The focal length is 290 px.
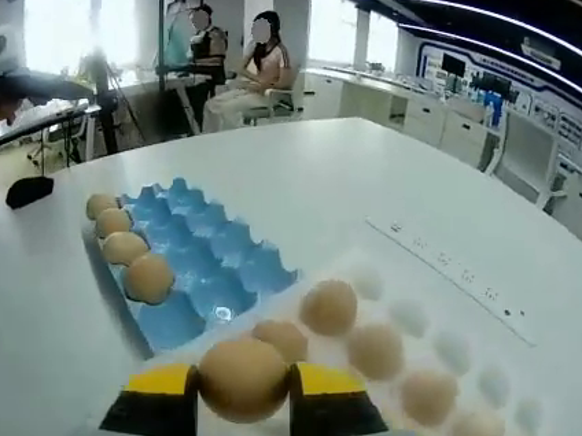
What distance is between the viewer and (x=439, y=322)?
21.5 cm

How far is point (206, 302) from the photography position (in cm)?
21.1

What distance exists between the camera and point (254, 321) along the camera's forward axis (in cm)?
19.6

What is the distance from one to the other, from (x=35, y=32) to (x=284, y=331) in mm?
4398

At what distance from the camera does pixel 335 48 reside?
199.89 inches

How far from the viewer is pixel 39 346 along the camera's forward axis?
0.518ft

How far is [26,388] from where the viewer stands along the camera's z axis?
122 mm

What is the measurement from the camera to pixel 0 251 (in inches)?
9.11

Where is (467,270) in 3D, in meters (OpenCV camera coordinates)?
(0.238, 0.066, 0.330)

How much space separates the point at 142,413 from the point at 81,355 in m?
0.17

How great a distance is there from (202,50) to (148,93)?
0.63m

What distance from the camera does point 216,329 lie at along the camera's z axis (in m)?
0.18

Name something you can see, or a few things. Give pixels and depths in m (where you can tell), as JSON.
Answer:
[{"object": "blue egg tray", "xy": [216, 251], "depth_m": 0.259}, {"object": "white tray", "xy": [482, 374]}, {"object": "white tabletop", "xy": [349, 173], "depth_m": 0.532}, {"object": "tan egg", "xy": [243, 377], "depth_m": 0.092}]

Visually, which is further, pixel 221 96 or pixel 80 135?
pixel 221 96

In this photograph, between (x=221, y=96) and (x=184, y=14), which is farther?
(x=221, y=96)

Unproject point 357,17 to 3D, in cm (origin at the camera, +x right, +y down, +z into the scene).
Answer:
(163.8, -432.1, 506.9)

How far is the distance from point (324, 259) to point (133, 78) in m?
2.25

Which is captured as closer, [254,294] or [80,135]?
[254,294]
